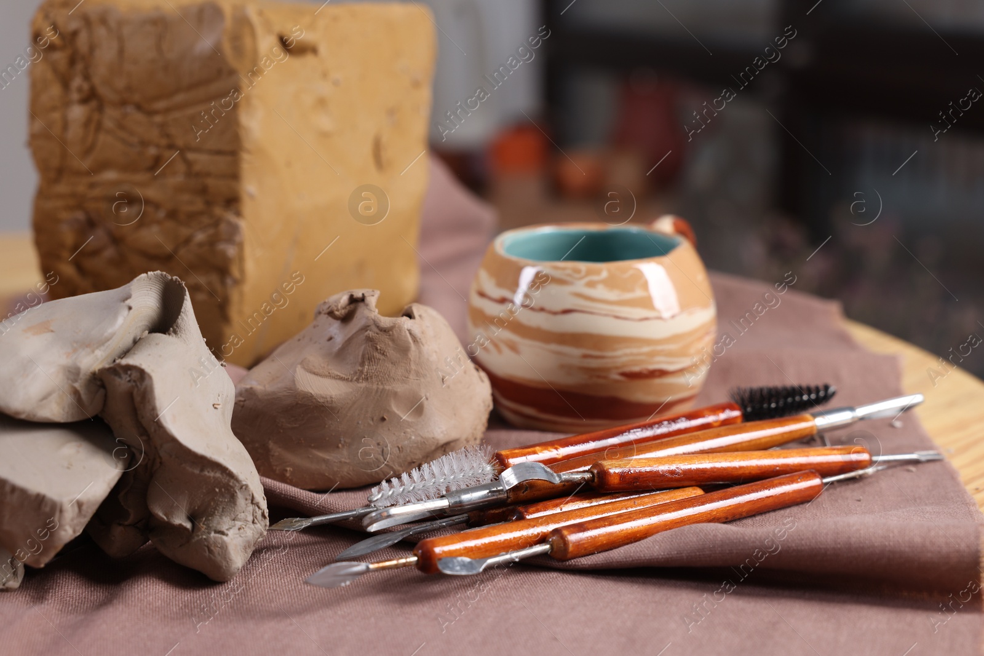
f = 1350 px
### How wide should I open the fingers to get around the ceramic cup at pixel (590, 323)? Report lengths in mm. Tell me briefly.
Somewhere near 85 mm.

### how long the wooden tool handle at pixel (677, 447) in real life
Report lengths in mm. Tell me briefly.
Probably 98 mm.

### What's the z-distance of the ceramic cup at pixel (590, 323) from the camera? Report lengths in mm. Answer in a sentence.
The camera is 448 mm from the ceramic cup at pixel (590, 323).

